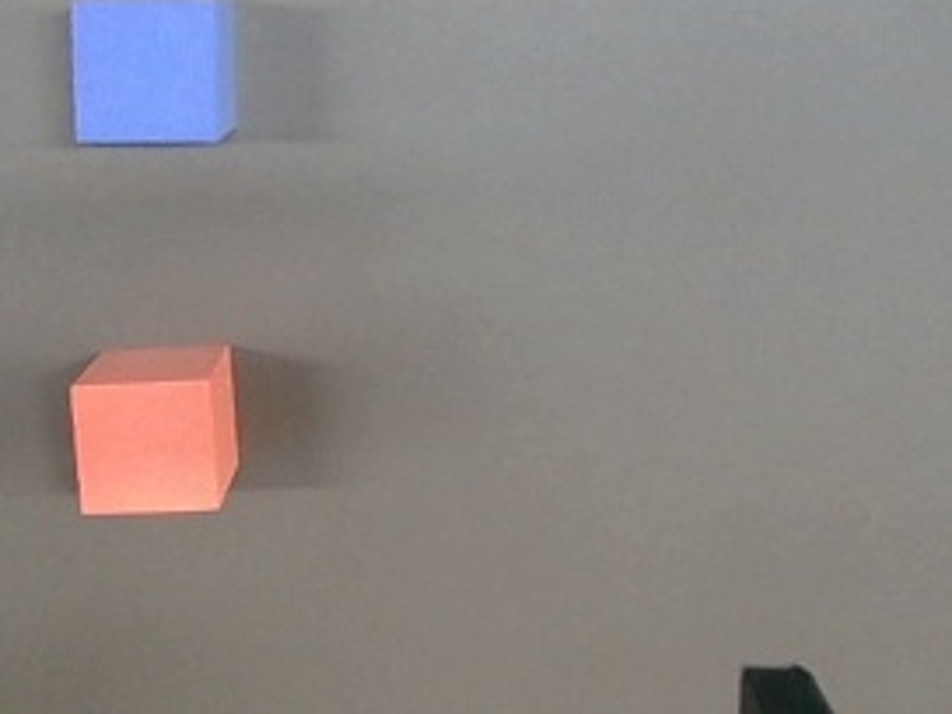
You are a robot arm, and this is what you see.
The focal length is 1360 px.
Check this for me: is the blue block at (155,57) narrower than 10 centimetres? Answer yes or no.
Yes.
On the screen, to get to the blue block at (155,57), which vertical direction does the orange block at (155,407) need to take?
Up.
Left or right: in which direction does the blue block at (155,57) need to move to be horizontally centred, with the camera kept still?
Right.
